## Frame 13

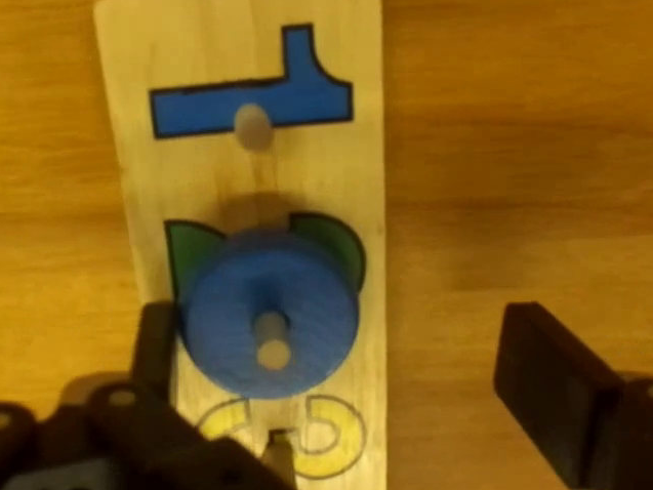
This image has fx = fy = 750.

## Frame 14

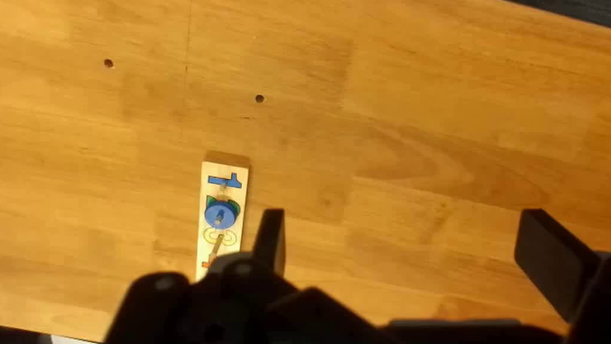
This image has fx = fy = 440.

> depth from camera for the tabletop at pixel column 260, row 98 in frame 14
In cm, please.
47.3 centimetres
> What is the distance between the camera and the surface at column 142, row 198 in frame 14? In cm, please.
54.8 centimetres
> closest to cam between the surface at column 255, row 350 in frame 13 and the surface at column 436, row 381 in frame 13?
the surface at column 255, row 350 in frame 13
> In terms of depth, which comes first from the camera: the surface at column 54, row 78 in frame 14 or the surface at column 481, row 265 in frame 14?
the surface at column 54, row 78 in frame 14
